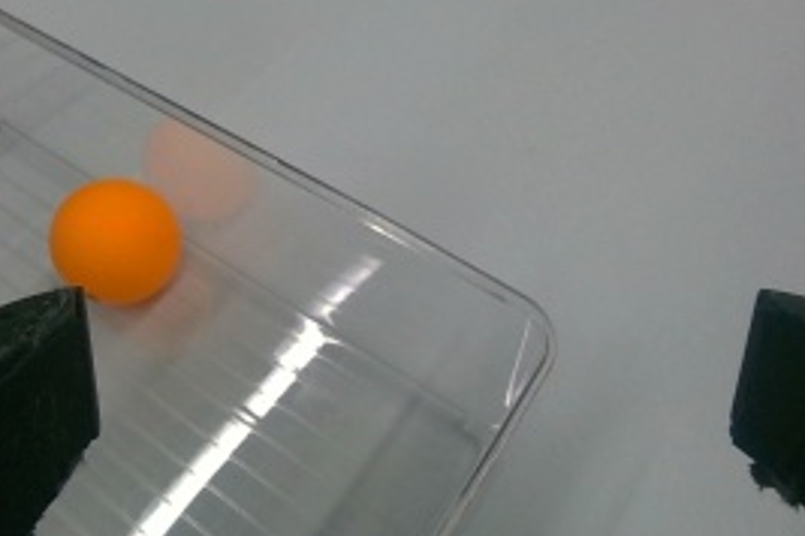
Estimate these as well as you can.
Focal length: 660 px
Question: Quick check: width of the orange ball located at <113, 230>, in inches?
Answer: A gripper closing on the orange ball located at <113, 230> needs an opening of about 1.6 in.

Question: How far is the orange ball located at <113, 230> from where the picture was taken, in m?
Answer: The range from the camera to the orange ball located at <113, 230> is 0.205 m.

